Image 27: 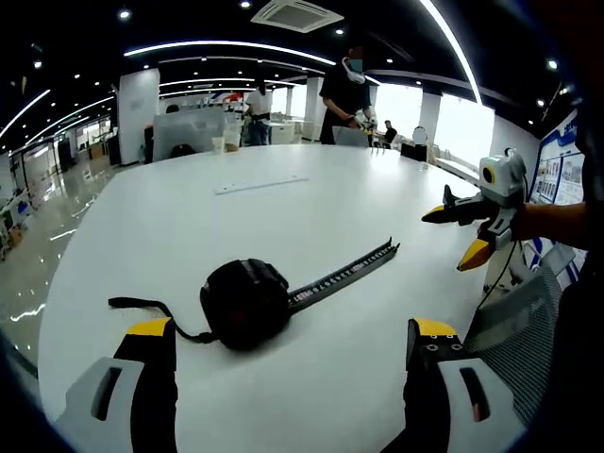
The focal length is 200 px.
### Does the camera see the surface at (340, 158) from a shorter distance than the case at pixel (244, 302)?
no

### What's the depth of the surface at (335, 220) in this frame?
The depth is 426 mm.

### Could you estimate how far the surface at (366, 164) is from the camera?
The surface at (366, 164) sits about 959 mm away.

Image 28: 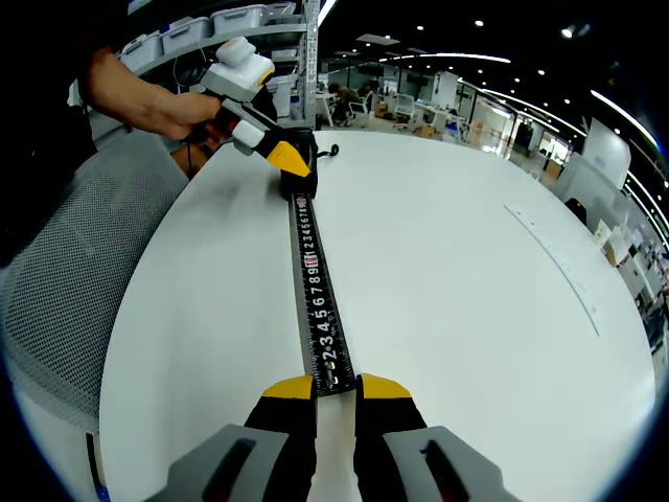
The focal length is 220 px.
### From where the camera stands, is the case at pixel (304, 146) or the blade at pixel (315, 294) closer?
The blade is closer to the camera.

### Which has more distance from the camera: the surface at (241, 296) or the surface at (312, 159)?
the surface at (312, 159)

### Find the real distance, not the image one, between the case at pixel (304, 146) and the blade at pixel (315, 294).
Close to 176 mm.

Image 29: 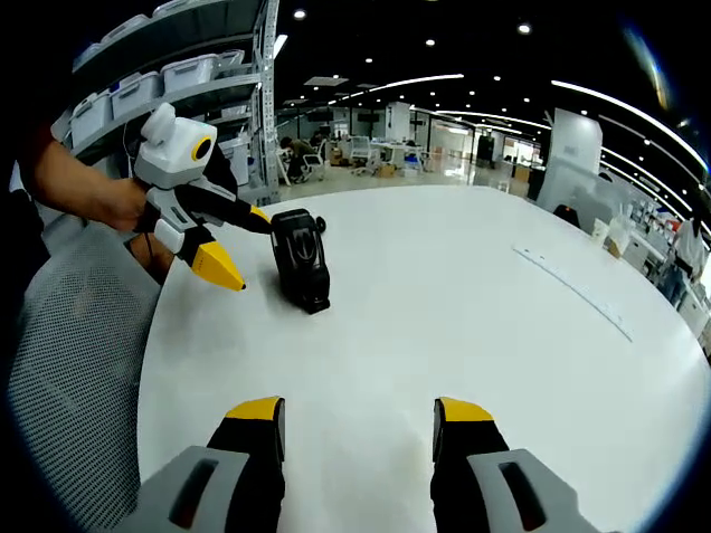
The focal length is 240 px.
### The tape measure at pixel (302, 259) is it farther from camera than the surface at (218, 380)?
yes

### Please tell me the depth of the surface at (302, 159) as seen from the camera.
3444 mm from the camera.

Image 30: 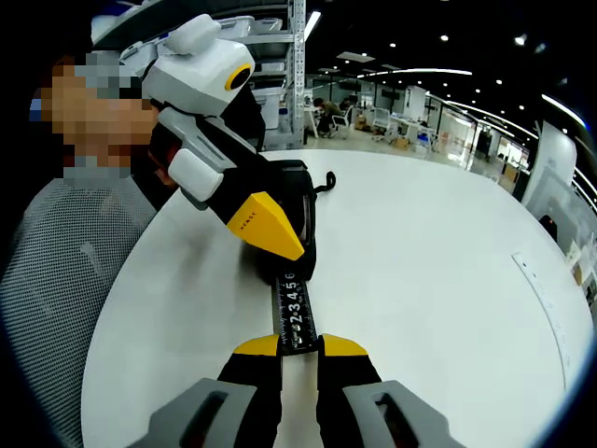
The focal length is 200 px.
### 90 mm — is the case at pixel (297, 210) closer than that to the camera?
no

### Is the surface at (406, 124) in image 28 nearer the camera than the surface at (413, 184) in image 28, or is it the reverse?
The surface at (413, 184) in image 28 is closer to the camera.

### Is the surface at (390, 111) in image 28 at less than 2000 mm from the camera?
no

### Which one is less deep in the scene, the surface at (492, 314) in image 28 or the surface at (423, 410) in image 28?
Going with the surface at (423, 410) in image 28.

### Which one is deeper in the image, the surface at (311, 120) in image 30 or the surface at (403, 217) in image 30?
The surface at (311, 120) in image 30 is farther.

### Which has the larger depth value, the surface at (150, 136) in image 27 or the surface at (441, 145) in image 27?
I think the surface at (441, 145) in image 27.

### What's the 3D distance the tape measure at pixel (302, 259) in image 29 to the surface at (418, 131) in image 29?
The distance is about 5993 mm.

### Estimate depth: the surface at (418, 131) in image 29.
Depth: 4959 mm.

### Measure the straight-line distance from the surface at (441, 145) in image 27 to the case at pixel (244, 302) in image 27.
Around 6004 mm.

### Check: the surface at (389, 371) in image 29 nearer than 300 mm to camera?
yes

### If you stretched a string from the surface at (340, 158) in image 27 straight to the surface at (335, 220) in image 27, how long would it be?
Around 710 mm.

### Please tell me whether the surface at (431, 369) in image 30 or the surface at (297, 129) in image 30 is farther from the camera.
The surface at (297, 129) in image 30 is farther.

